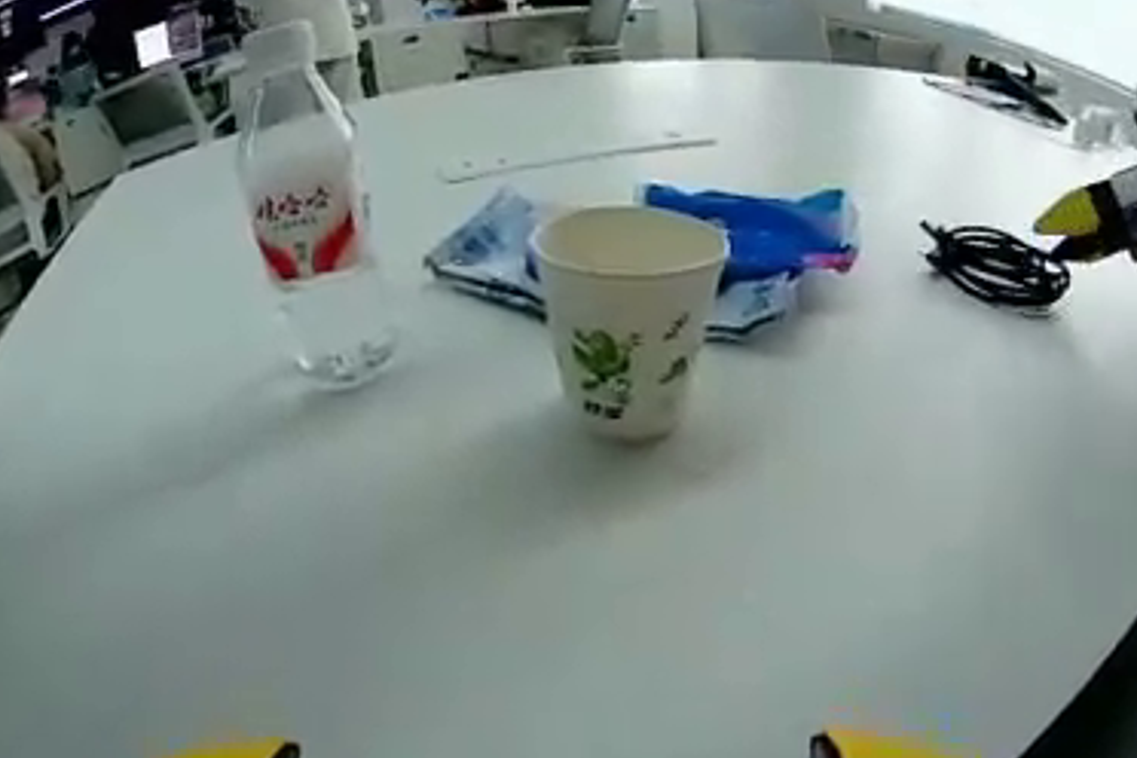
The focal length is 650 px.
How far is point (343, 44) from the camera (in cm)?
218.8
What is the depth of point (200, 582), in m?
0.222
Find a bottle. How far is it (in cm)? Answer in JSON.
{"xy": [301, 145], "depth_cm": 22.7}
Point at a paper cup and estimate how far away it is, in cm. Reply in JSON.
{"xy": [634, 337], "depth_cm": 22.6}
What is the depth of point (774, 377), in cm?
29.6
